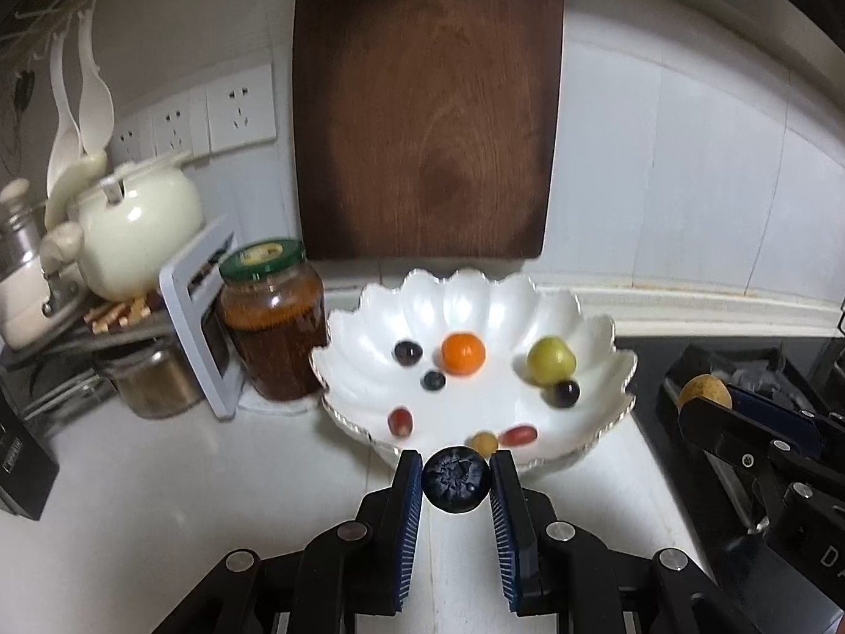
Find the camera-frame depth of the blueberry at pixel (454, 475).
11.3 cm.

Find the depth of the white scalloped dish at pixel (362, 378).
35.0 cm.

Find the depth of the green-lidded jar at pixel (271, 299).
28.6 cm.

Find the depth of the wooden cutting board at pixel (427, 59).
26.8 cm.

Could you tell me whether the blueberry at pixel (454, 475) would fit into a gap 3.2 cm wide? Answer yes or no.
Yes.

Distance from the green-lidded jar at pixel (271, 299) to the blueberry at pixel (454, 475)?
24.8 cm.

